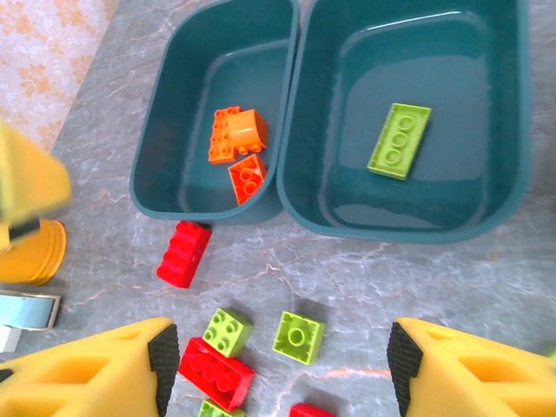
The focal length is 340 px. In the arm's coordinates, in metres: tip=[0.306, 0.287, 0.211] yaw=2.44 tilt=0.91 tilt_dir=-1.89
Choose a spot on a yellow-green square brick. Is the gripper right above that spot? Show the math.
Yellow-green square brick: pixel (298, 336)
Going straight down, the gripper lands at: (393, 334)
Error right in the picture ≈ -0.071 m
Error up in the picture ≈ -0.001 m
Picture right, in the arm's axes = (cos(yaw), sin(yaw)) = (cos(2.44), sin(2.44)) = (-0.764, 0.645)
Picture up, in the arm's axes = (-sin(yaw), cos(yaw)) = (-0.645, -0.764)
Move = error right × picture right + error up × picture up = -0.071 × (-0.764, 0.645) + (-0.001) × (-0.645, -0.764) = (0.055, -0.045) m
Goal = tip + move = (0.306, 0.287) + (0.055, -0.045) = (0.361, 0.242) m
Length of the move = √(0.055² + (-0.045)²) = 0.071 m
Lined up (within 0.02 m)? 0.071 ≥ 0.02, so no
